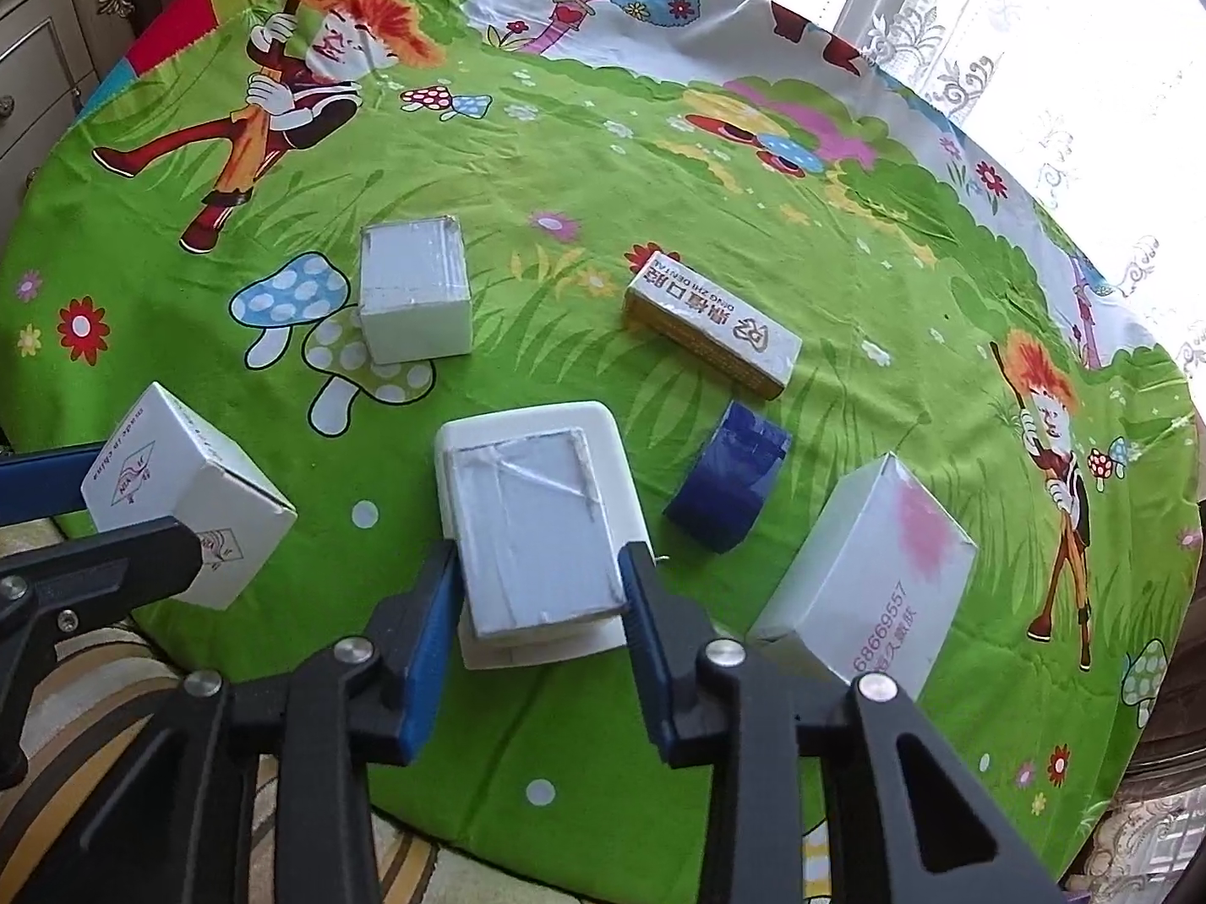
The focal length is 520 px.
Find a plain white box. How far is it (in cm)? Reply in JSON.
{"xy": [417, 294], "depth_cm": 17.4}
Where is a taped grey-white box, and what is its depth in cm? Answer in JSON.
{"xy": [535, 526], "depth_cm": 10.9}
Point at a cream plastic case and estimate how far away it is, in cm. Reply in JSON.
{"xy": [614, 472], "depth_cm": 16.4}
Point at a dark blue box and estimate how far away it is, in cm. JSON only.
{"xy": [729, 484], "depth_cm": 16.8}
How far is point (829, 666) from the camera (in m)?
0.134
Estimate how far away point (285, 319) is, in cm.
20.0
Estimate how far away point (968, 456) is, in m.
0.220
